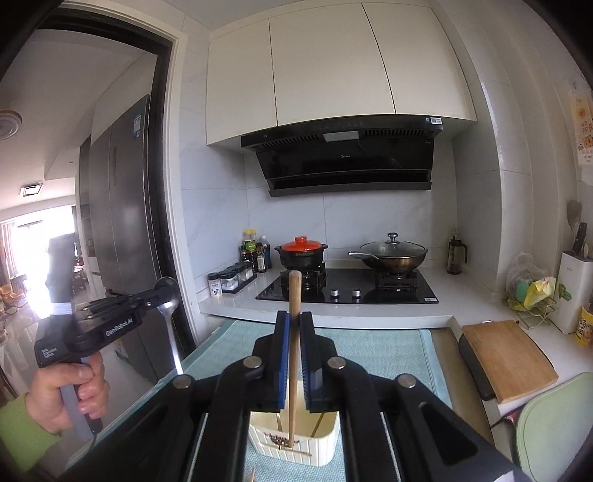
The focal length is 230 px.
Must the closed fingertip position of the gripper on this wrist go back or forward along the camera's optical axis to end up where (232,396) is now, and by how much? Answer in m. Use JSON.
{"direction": "back", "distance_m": 0.069}

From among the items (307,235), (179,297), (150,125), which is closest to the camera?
(179,297)

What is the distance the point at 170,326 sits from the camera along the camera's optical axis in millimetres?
242

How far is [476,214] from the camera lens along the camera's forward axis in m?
0.796

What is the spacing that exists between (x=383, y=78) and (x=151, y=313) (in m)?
1.596

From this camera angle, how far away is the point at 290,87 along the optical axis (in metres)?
0.800

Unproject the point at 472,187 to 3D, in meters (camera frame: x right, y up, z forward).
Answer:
(0.855, 0.329, 0.796)

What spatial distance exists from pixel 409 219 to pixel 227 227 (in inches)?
39.84

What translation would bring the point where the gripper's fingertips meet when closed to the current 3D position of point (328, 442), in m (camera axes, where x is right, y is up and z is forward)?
(0.055, -0.260, 0.140)

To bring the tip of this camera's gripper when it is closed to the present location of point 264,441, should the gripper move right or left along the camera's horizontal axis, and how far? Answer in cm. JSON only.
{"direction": "left", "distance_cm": 5.0}

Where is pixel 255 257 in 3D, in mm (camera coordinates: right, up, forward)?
(-222, -3, 1336)

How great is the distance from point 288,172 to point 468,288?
3.469 ft

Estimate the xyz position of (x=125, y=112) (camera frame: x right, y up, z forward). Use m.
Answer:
(-0.933, 0.799, 0.809)

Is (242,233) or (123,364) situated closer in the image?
(242,233)

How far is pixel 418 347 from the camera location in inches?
23.53

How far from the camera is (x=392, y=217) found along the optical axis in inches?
46.24

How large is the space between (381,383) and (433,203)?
130.6 centimetres

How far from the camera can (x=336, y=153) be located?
1014 millimetres

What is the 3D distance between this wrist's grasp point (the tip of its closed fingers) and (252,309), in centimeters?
78.4

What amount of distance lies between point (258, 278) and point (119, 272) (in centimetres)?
88.4

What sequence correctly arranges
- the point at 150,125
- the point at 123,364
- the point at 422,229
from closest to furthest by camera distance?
the point at 150,125 < the point at 422,229 < the point at 123,364

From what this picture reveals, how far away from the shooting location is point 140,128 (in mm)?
788

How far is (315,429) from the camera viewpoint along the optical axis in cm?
33.8

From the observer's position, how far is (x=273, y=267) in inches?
56.51

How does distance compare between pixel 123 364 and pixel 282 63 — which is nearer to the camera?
pixel 282 63

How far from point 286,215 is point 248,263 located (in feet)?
1.211

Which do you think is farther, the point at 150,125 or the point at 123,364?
the point at 123,364
